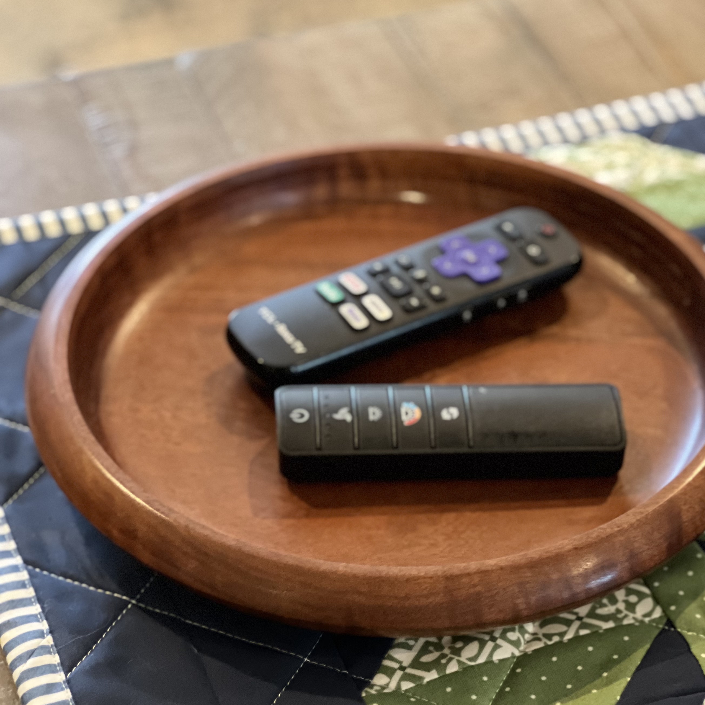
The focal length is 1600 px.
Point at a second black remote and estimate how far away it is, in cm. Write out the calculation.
Location: (403, 298)
Edge pixels: (236, 353), (573, 239)
Apparent span = √((573 - 236)² + (353 - 239)²) = 356 px
Real span ≈ 14.4 cm
Depth = focal length × real span / apparent span = 1600 × 14.4 / 356 = 64.7 cm
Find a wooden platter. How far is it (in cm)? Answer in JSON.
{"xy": [398, 537], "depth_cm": 58.5}
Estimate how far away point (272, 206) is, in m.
0.706
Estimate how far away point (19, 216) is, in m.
0.764
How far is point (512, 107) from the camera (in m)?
0.862
